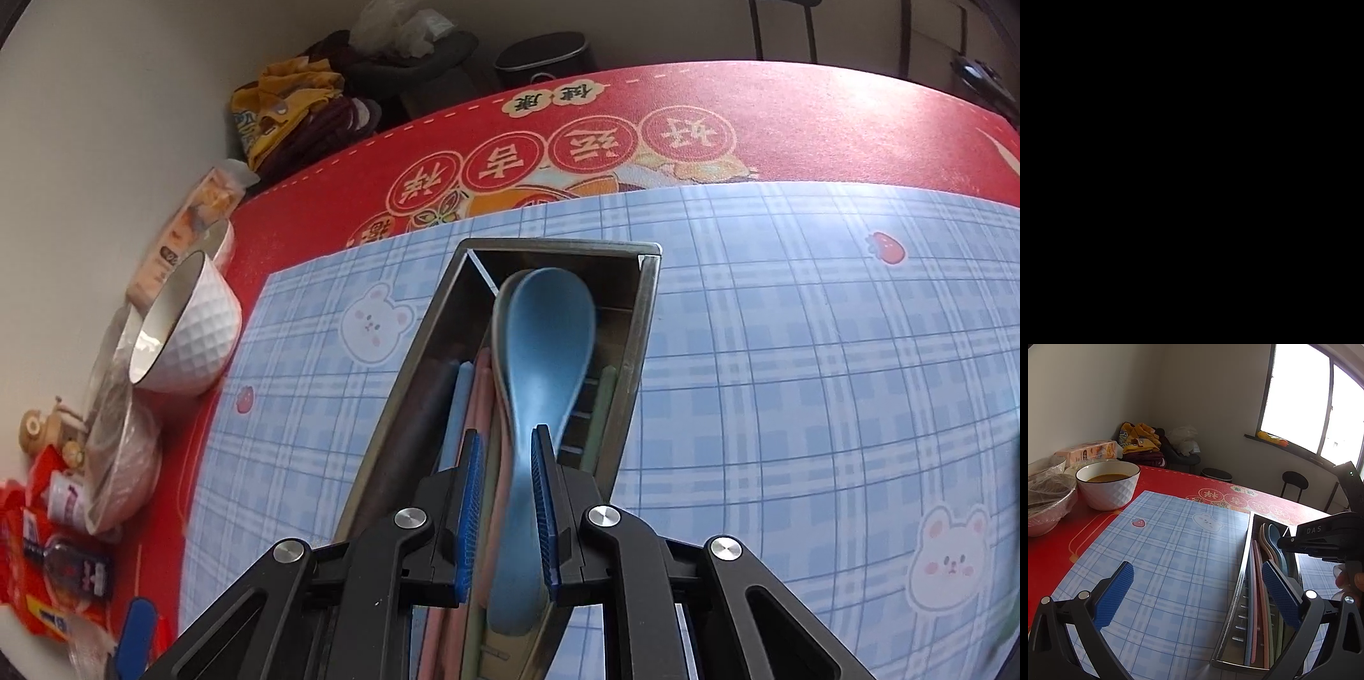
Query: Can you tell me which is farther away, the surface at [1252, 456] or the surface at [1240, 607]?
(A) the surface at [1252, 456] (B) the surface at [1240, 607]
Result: (A) the surface at [1252, 456]
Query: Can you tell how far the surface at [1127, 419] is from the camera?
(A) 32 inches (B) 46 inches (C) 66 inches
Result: (A) 32 inches
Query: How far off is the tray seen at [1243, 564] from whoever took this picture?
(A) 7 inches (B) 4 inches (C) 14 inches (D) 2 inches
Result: (A) 7 inches
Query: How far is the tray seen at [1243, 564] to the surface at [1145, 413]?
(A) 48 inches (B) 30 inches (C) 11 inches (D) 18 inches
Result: (A) 48 inches
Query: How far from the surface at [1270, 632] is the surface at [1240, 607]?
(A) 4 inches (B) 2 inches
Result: (B) 2 inches
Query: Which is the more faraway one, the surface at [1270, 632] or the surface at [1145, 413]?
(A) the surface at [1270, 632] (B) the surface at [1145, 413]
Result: (B) the surface at [1145, 413]
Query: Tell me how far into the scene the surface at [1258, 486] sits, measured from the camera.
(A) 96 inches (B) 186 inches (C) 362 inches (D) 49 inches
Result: (D) 49 inches
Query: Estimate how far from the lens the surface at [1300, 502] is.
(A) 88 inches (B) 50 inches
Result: (B) 50 inches
